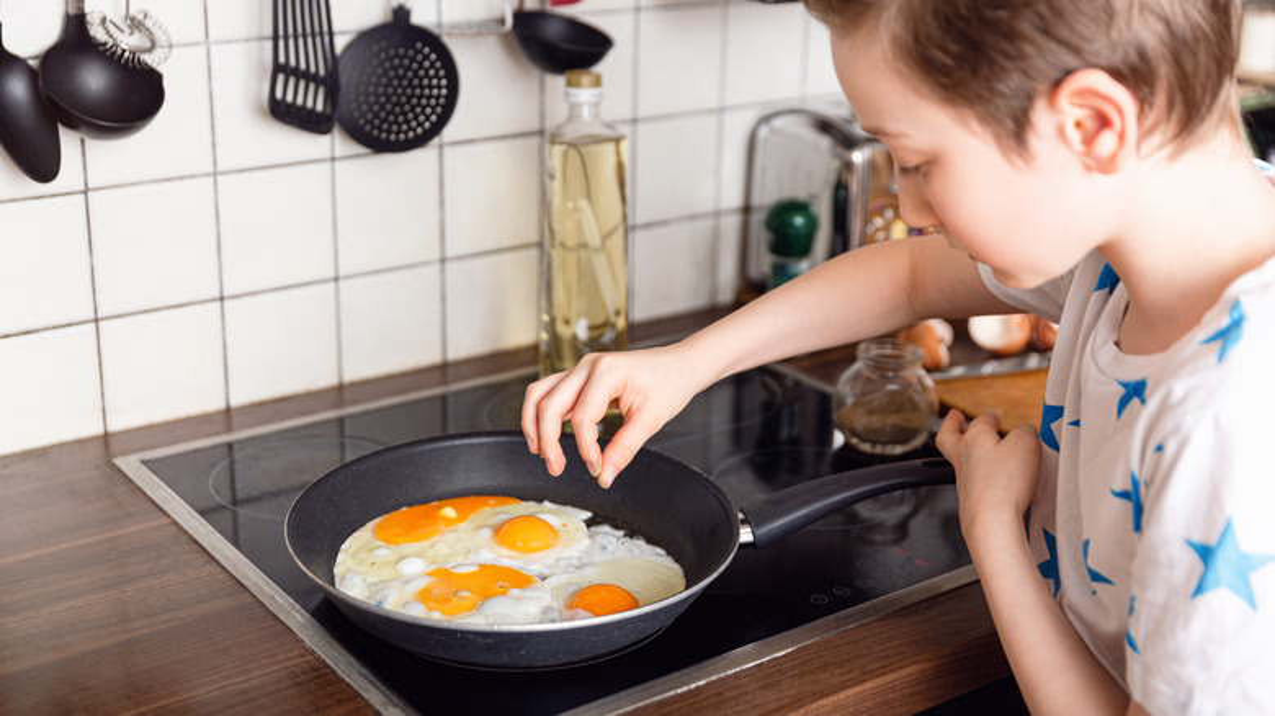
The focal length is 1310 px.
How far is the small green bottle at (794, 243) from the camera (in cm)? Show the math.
Opposite edges: (789, 198), (793, 278)
Physical size ≈ 9.9 cm
Size in pixels = sqrt((793 - 789)^2 + (278 - 198)^2) = 80 px
Depth = focal length * physical size / size in pixels = 1310 * 9.9 / 80 = 162.1 cm
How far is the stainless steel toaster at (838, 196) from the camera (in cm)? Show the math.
Opposite edges: (838, 107), (739, 301)
Physical size ≈ 27.0 cm
Size in pixels = sqrt((838 - 739)^2 + (301 - 107)^2) = 218 px
Depth = focal length * physical size / size in pixels = 1310 * 27.0 / 218 = 162.2 cm
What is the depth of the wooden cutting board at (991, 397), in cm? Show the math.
Opposite edges: (938, 397), (1046, 386)
Physical size ≈ 12.0 cm
Size in pixels = sqrt((1046 - 938)^2 + (397 - 386)^2) = 109 px
Depth = focal length * physical size / size in pixels = 1310 * 12.0 / 109 = 144.2 cm
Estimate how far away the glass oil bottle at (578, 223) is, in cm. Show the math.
Opposite edges: (574, 69), (574, 366)
Physical size ≈ 32.7 cm
Size in pixels = 366 - 69 = 297 px
Depth = focal length * physical size / size in pixels = 1310 * 32.7 / 297 = 144.2 cm
